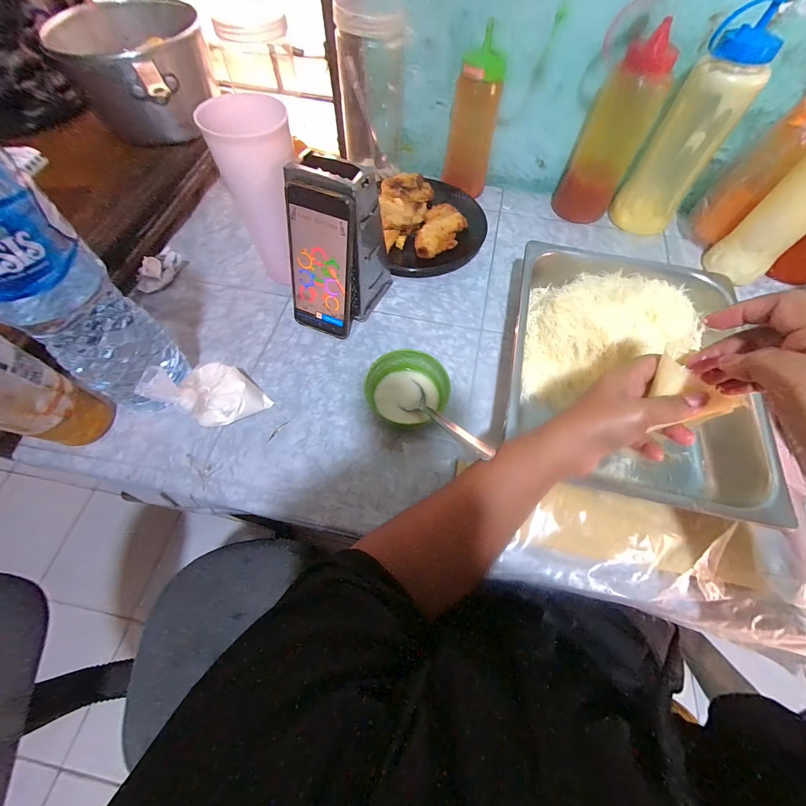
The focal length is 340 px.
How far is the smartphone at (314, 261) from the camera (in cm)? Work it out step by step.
Opposite edges: (317, 190), (326, 332)
Real size across the line of sight ≈ 17.0 cm
Size in the image = √((326 − 317)² + (332 − 190)²) = 142 px
Depth = focal length × real size / size in the image = 340 × 17.0 / 142 = 40.7 cm
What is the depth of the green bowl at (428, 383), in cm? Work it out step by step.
Opposite edges: (363, 388), (451, 388)
Real size across the line of sight ≈ 10.3 cm
Size in the image = 451 − 363 = 88 px
Depth = focal length × real size / size in the image = 340 × 10.3 / 88 = 39.8 cm
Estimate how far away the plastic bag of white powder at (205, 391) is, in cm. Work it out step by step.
Opposite edges: (139, 395), (259, 388)
Real size across the line of sight ≈ 13.2 cm
Size in the image = √((259 − 139)² + (395 − 388)²) = 120 px
Depth = focal length × real size / size in the image = 340 × 13.2 / 120 = 37.4 cm
